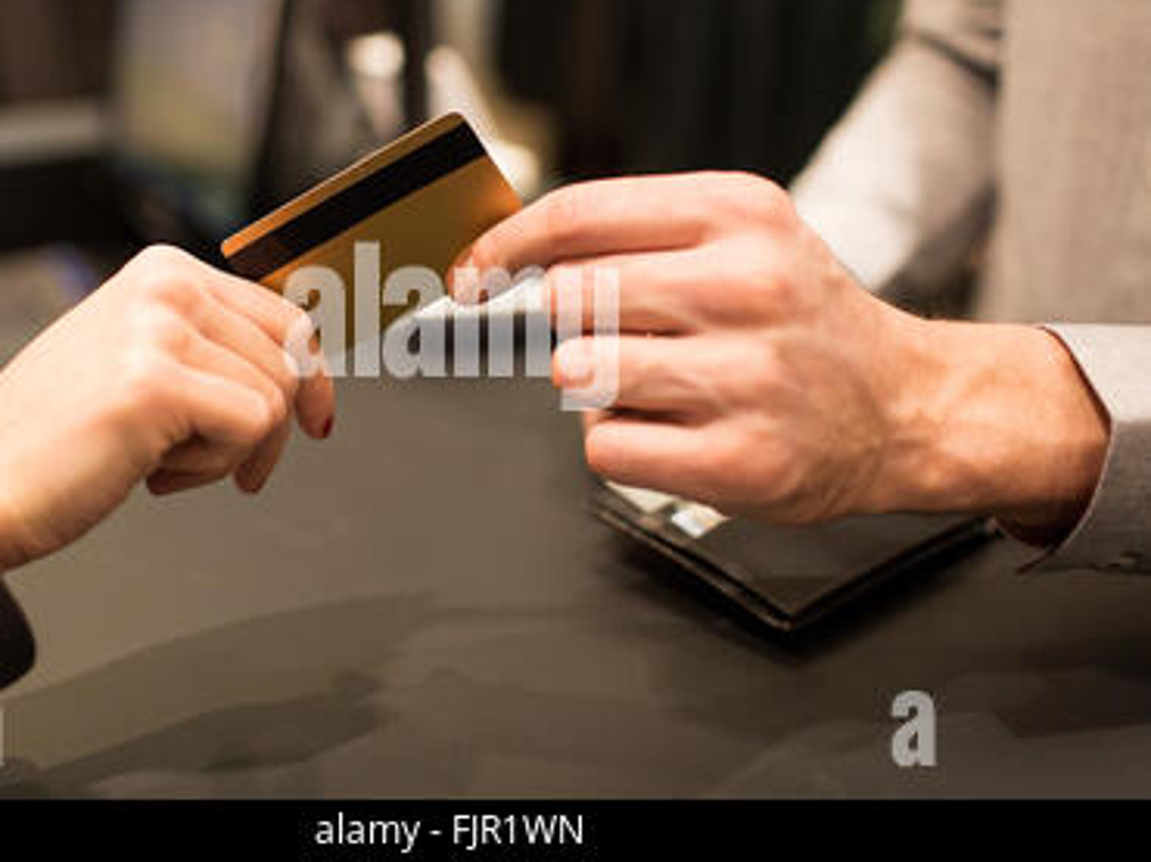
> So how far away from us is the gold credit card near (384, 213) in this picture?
Roughly 20.6 inches.
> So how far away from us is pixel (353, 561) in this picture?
Roughly 23.4 inches.
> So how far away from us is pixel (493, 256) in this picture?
Roughly 21.0 inches.
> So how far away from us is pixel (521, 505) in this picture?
Roughly 24.8 inches.
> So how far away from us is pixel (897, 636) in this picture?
Roughly 21.5 inches.
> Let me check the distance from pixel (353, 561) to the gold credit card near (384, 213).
Roughly 5.3 inches.
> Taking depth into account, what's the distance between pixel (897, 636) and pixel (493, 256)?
Roughly 6.9 inches.
